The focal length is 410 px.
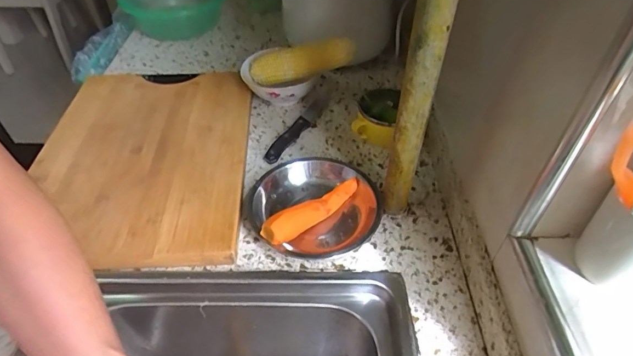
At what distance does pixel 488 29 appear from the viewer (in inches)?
26.55

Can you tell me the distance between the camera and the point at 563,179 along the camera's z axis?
335 millimetres

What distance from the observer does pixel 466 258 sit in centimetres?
46.6

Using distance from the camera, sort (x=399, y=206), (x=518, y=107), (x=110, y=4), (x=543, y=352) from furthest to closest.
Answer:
(x=110, y=4) > (x=518, y=107) > (x=399, y=206) > (x=543, y=352)

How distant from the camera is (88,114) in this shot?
662mm

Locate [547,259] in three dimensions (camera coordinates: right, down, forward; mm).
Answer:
(207, 73, 365)

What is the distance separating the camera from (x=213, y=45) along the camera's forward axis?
2.821 ft

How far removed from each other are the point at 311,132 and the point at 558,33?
38.4 centimetres

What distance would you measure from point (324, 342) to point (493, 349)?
0.22 meters

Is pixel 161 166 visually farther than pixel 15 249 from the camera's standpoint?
Yes

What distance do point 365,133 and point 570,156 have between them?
0.34 meters

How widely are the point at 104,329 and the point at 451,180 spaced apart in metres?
0.43

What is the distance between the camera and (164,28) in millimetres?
884

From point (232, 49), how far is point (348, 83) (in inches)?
10.24

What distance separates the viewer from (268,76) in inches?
26.96

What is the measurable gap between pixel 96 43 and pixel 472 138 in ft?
2.85

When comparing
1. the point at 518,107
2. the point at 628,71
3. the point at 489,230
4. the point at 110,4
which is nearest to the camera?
the point at 628,71

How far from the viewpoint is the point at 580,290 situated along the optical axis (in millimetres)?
353

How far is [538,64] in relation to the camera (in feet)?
2.20

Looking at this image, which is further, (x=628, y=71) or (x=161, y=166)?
(x=161, y=166)

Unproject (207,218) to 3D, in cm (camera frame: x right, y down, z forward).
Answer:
(-13.3, 5.0, 50.3)

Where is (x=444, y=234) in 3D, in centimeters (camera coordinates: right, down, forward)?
(16.3, 7.1, 51.9)

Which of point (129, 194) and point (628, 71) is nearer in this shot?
point (628, 71)
